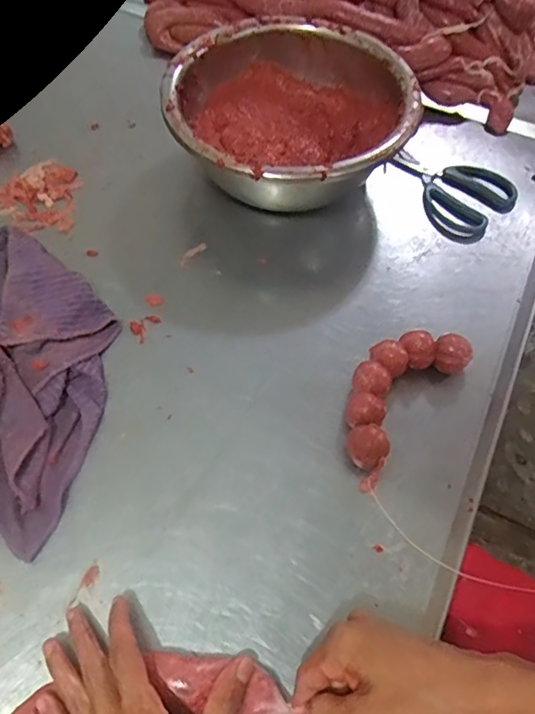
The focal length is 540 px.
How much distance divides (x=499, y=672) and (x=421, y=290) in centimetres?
39.1

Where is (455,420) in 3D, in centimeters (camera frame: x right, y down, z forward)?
(18.2, 6.2, 52.6)

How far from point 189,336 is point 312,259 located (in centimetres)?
20.3

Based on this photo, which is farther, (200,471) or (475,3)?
(475,3)

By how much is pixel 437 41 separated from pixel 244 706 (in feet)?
2.570

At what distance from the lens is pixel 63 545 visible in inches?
18.05

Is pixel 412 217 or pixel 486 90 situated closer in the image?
pixel 412 217

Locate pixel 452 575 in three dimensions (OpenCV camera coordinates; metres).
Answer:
(0.152, 0.179, 0.445)

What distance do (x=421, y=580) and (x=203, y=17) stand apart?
78.9cm

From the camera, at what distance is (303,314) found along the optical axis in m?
0.601

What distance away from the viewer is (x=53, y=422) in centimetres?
50.2

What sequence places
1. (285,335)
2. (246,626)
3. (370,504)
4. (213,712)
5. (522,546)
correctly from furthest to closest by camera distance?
1. (522,546)
2. (285,335)
3. (370,504)
4. (246,626)
5. (213,712)

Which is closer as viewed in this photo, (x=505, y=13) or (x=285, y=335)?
(x=285, y=335)

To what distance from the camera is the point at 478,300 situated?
0.607 m

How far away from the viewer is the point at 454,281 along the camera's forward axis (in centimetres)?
62.0

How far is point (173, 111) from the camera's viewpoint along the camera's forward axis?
0.587m

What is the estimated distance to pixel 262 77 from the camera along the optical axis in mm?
703

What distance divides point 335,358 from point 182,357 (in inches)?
6.18

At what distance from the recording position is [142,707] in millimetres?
358

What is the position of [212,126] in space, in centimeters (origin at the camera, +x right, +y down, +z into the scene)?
(-6.7, -28.0, 66.0)

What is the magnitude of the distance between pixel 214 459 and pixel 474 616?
252 millimetres

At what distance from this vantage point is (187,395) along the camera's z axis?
20.91 inches

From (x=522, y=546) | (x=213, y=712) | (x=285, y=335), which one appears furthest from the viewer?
(x=522, y=546)
